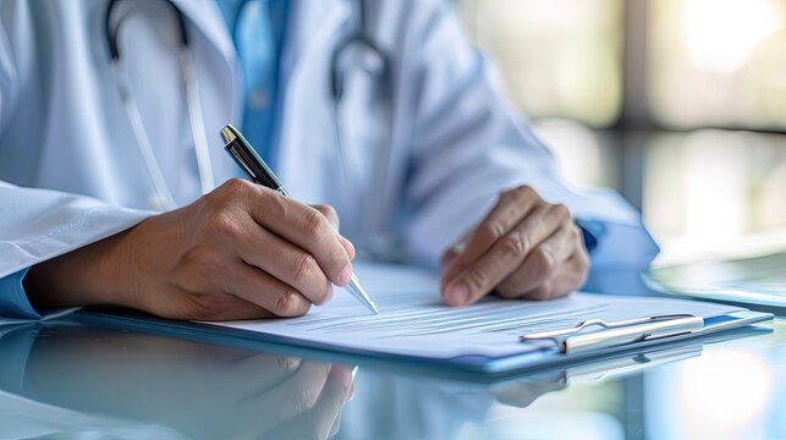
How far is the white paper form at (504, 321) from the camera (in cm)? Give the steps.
Edges: (211, 324), (734, 308)
True size: about 30.0 cm
Size in the image = sqrt((734 - 211)^2 + (324 - 308)^2) = 523 px
Focal length: about 1790 px
Depth = focal length * true size / size in the image = 1790 * 30.0 / 523 = 102.7 cm
